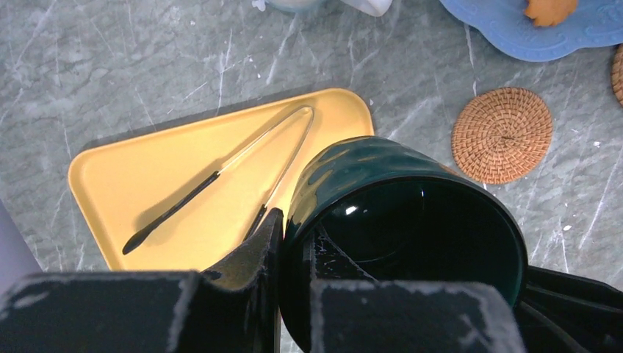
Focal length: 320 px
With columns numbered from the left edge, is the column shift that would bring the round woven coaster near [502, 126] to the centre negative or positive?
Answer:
negative
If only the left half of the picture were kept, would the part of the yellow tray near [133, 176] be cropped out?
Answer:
no
